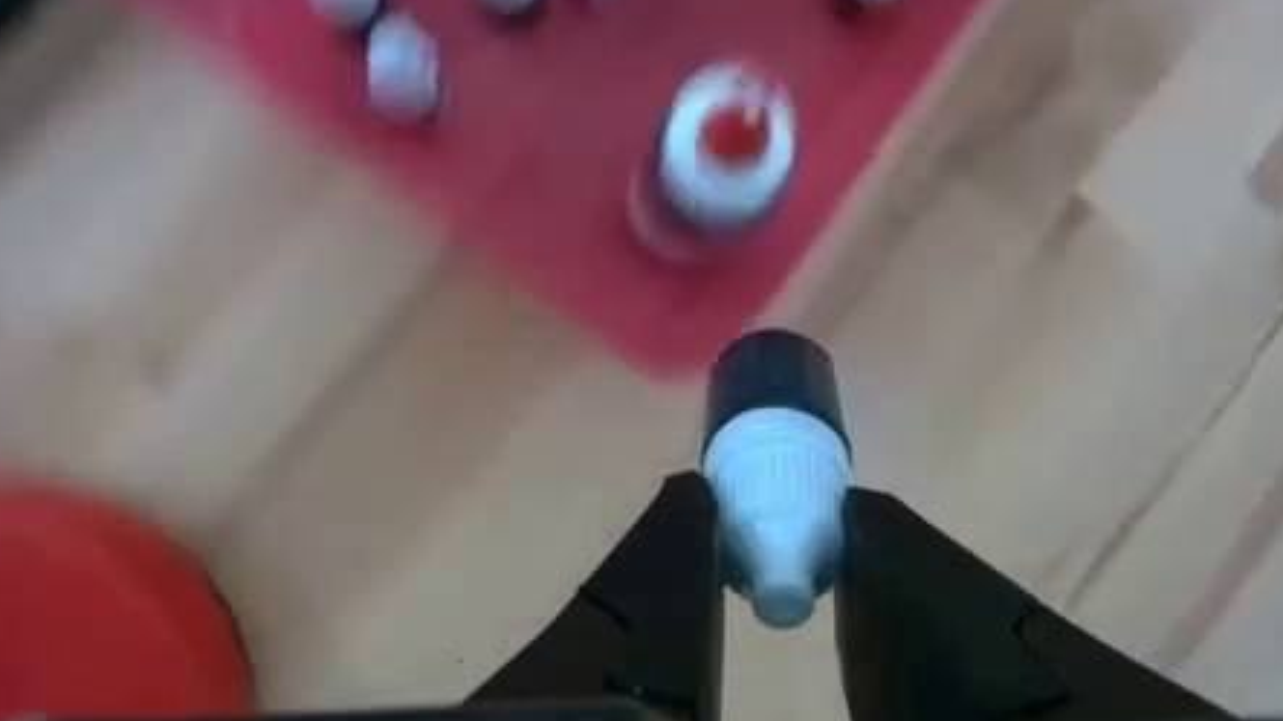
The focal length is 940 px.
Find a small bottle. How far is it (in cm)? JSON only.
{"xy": [711, 180], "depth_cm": 19.7}
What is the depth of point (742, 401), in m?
0.111
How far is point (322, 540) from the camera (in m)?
0.276
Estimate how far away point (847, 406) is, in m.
0.299
